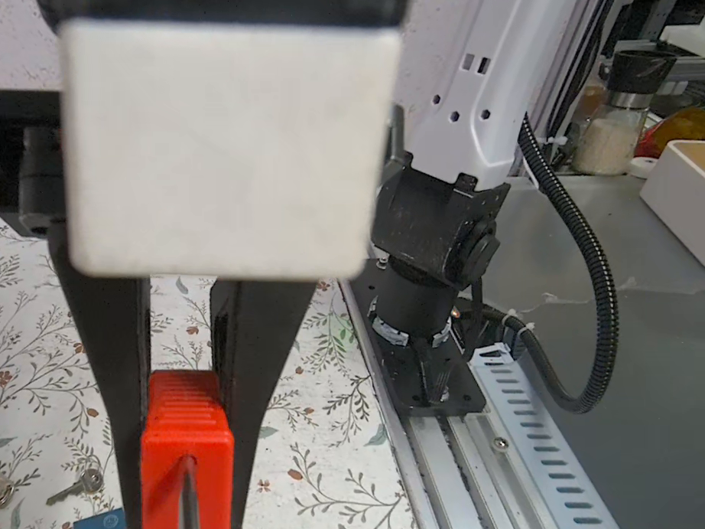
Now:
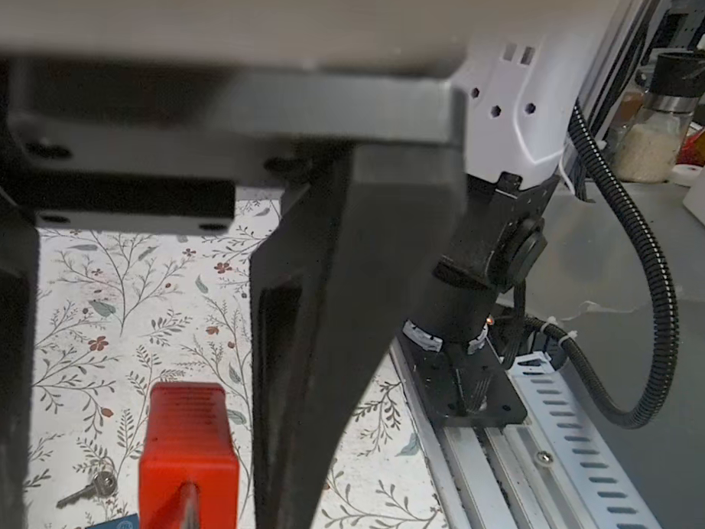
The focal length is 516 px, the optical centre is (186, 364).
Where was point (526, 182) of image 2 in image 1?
[481, 184]
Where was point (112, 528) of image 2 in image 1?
[98, 522]
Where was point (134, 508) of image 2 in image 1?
[119, 503]
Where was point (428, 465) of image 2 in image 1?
[394, 453]
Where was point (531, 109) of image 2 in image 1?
[486, 114]
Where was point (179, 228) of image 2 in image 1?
moved
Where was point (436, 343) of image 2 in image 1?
[403, 337]
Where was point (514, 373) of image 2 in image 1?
[476, 364]
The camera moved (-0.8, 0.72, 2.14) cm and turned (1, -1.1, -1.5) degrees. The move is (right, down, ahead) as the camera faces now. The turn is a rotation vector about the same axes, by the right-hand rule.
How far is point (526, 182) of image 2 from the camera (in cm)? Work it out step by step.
In image 1: (481, 184)
Lens distortion: small, but non-square pixels can throw off triangulation
Depth by eye: about 32.0 cm
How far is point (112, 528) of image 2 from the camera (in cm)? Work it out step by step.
In image 1: (98, 522)
Lens distortion: small, but non-square pixels can throw off triangulation
Depth by eye: about 32.0 cm
